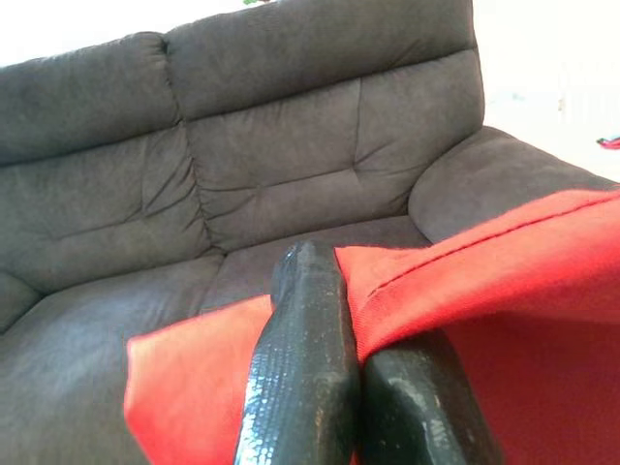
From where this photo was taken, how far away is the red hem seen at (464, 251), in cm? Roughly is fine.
That's 6 centimeters.
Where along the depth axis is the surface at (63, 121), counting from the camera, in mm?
901 millimeters.
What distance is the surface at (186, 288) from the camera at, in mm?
About 838 millimeters.
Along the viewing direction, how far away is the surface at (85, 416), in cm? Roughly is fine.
Estimated at 60 centimeters.
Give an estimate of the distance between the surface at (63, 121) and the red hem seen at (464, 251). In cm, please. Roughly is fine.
Straight line: 106 centimeters.
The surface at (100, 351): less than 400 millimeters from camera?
no
